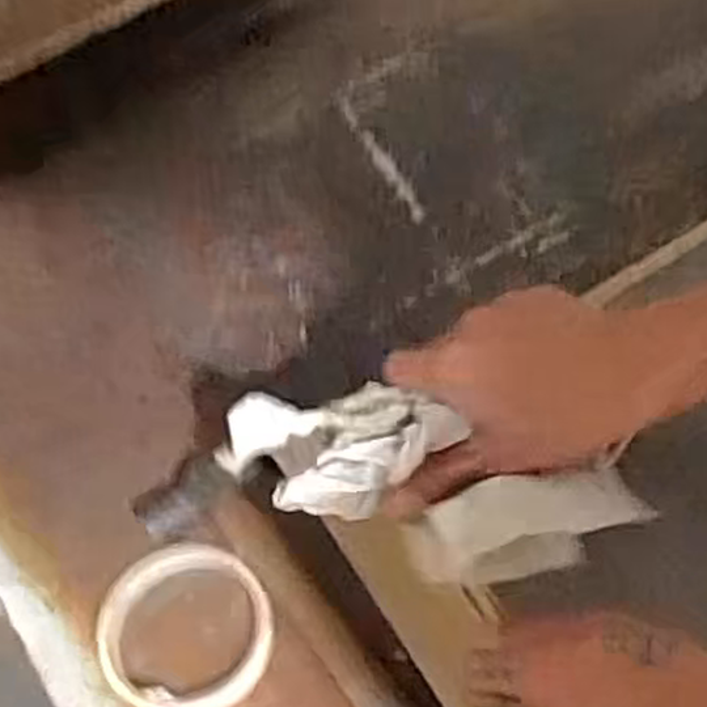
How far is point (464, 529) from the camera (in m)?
0.44
